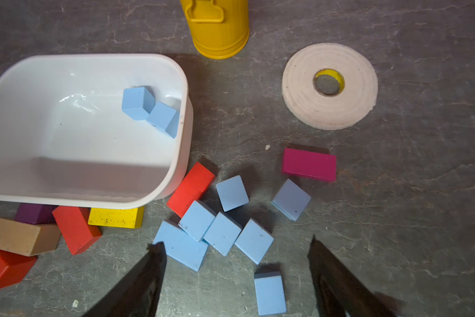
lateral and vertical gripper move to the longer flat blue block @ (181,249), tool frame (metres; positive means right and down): (-0.060, 0.097)
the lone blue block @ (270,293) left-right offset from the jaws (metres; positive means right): 0.035
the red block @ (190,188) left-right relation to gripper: left
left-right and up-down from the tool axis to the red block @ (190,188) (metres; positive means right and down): (-0.055, 0.050)
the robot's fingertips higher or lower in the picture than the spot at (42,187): lower
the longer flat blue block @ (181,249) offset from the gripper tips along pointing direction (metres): 0.075
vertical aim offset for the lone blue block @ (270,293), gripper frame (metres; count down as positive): 0.118
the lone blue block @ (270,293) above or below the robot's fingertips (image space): below
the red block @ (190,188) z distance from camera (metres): 0.222
